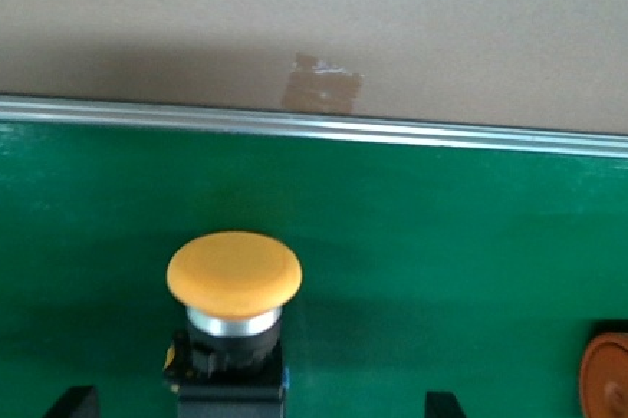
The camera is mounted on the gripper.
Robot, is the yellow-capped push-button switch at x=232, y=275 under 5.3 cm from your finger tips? yes
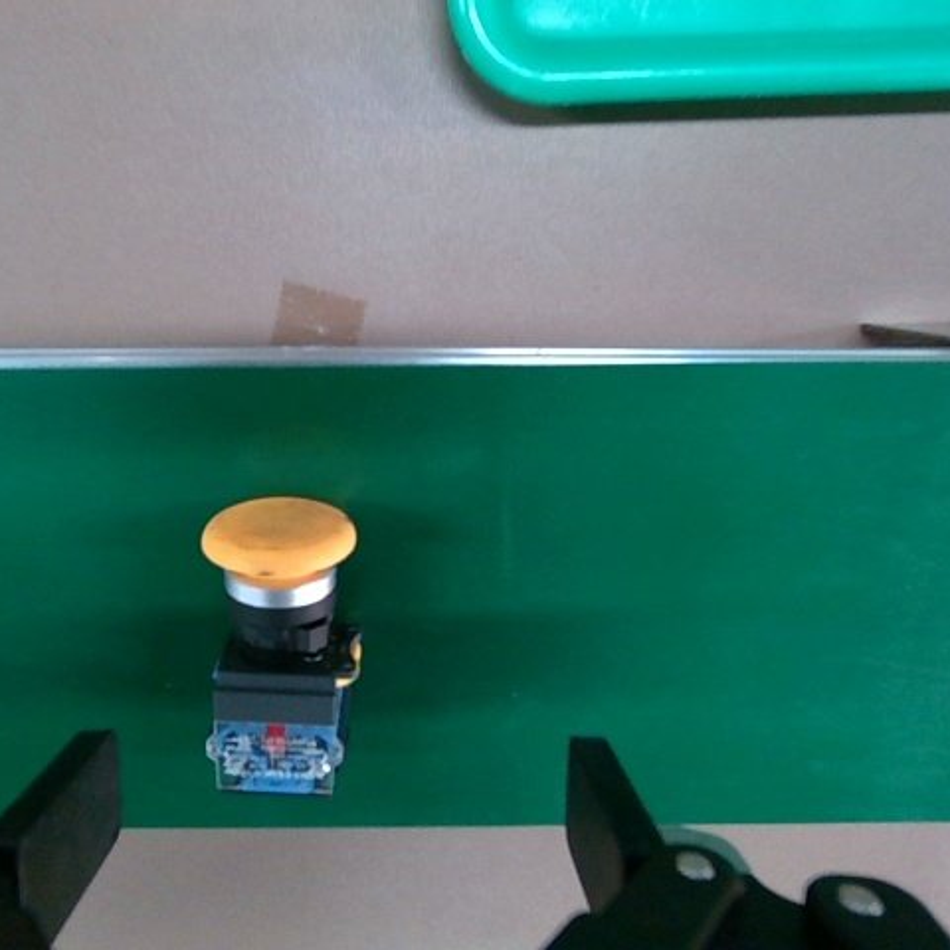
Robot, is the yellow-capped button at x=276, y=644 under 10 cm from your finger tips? yes
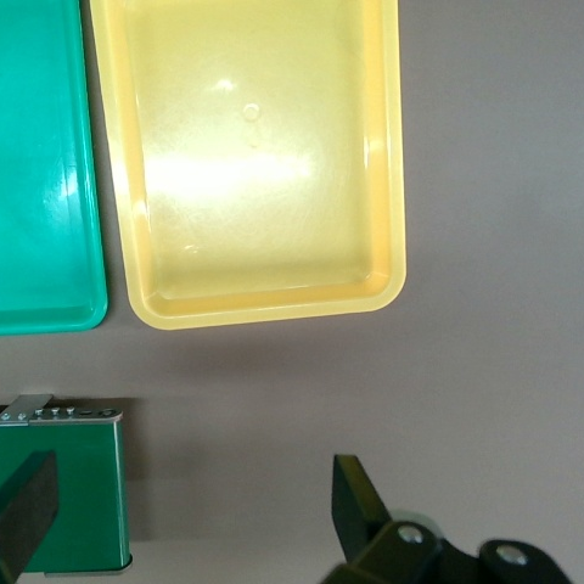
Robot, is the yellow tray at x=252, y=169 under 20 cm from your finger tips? no
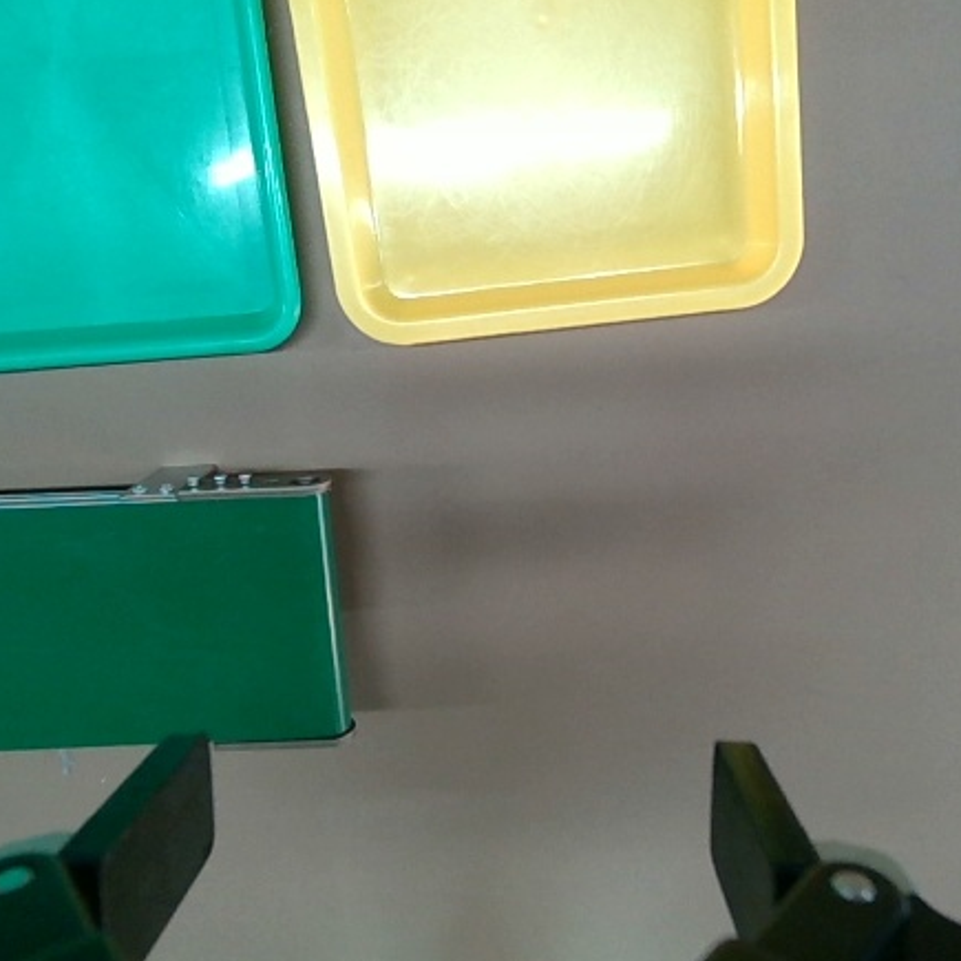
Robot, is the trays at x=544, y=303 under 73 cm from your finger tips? yes
